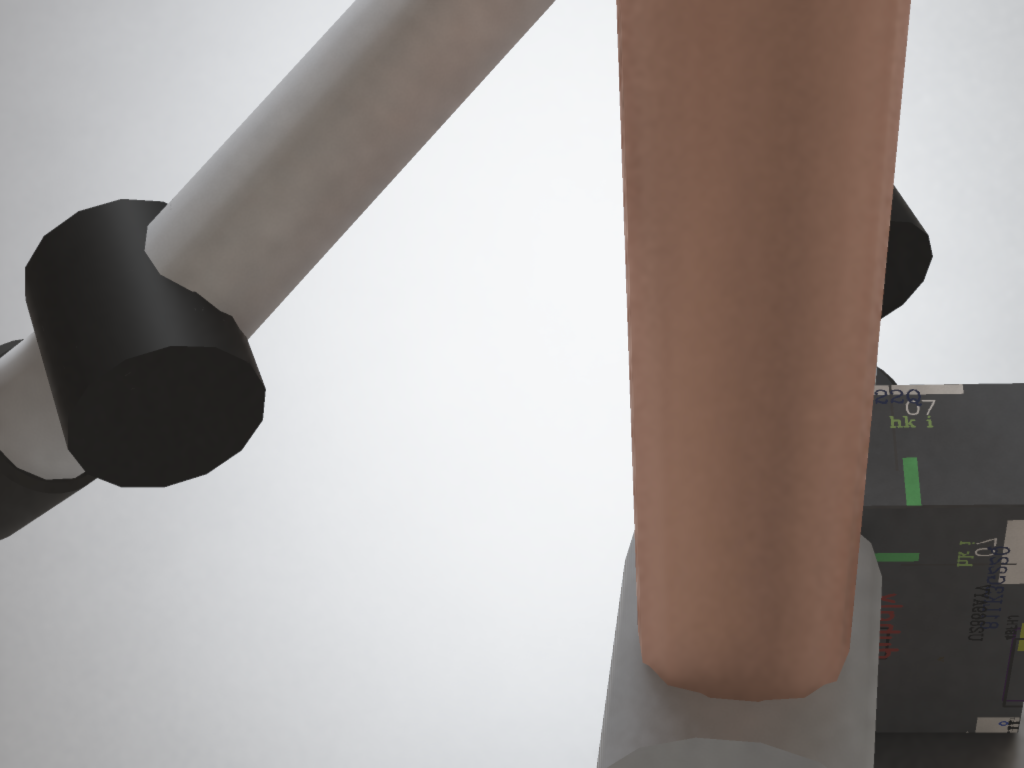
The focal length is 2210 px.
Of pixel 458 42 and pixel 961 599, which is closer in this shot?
pixel 458 42

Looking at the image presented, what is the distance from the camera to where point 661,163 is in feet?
1.975

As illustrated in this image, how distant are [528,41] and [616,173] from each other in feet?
0.421

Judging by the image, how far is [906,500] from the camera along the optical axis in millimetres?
878

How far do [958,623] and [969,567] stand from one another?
0.040m

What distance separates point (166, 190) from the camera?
1.273 m

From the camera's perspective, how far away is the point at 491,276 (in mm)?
1209

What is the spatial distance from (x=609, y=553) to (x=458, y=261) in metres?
0.218

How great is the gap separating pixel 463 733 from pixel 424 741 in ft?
0.060

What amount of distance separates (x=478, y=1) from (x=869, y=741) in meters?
0.308

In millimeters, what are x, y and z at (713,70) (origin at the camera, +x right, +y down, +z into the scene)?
(51, -80, 565)

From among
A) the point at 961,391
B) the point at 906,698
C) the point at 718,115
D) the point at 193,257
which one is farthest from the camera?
the point at 906,698

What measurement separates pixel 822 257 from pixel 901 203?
1.167 ft

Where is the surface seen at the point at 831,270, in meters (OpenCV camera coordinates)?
(0.090, -0.032, 0.623)

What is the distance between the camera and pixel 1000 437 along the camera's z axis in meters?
0.895

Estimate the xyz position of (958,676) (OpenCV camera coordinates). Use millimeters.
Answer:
(195, 128, 965)

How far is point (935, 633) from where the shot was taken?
941mm

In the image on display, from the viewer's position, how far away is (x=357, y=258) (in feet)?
4.021

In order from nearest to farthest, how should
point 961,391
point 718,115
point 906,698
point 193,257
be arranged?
point 718,115, point 193,257, point 961,391, point 906,698

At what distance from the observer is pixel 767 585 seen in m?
0.732

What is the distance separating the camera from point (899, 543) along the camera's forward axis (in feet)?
2.933

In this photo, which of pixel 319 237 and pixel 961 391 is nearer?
pixel 319 237
